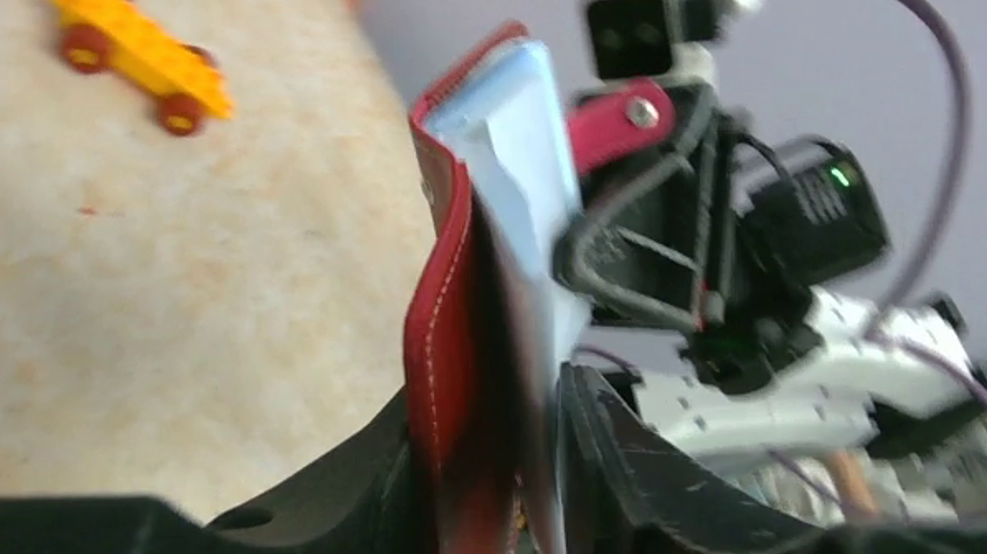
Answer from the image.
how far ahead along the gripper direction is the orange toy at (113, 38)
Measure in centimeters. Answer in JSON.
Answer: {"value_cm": 29.4}
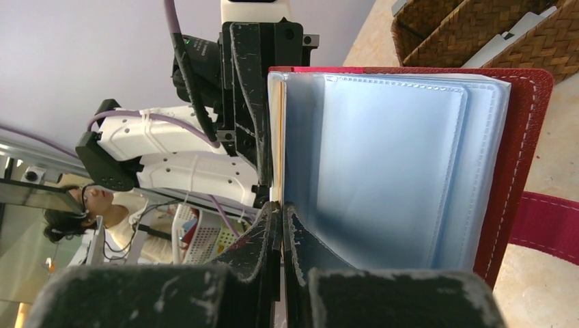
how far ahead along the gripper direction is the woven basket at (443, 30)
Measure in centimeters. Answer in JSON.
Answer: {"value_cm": 25.5}
